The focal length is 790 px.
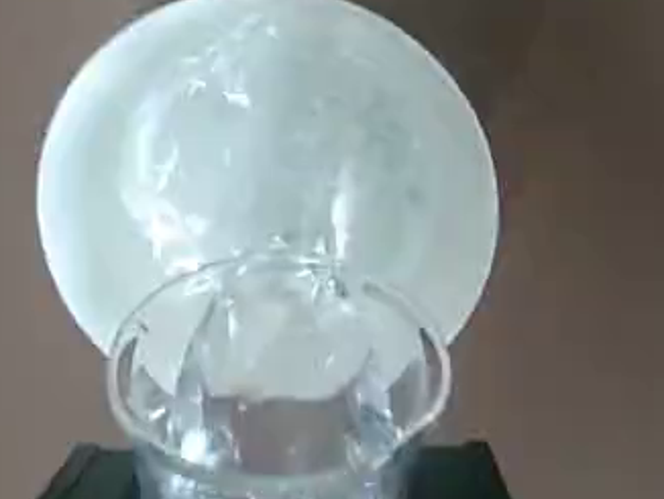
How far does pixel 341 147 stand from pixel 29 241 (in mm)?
107

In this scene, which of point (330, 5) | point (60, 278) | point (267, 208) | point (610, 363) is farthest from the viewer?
point (610, 363)

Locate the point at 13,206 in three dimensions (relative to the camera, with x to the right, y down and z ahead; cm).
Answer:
(-10.1, -1.4, 24.9)

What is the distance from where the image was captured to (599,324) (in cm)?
26.3

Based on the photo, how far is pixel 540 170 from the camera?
0.798ft

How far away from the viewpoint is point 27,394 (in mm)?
273

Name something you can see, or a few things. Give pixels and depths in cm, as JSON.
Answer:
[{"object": "white bowl", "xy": [265, 163], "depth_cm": 23.3}]

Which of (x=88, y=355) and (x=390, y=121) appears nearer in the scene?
(x=390, y=121)

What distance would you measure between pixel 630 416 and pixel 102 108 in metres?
0.202

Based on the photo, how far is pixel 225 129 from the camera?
0.232 metres

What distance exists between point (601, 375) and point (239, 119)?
149 millimetres

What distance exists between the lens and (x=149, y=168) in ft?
0.786

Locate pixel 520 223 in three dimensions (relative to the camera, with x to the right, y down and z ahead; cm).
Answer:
(6.0, -0.8, 25.0)

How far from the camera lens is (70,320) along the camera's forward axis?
26.3 cm

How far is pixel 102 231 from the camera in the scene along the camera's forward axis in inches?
9.03

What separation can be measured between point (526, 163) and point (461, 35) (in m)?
0.045

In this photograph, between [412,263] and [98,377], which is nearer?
[412,263]

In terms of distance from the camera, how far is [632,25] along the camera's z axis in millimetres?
227
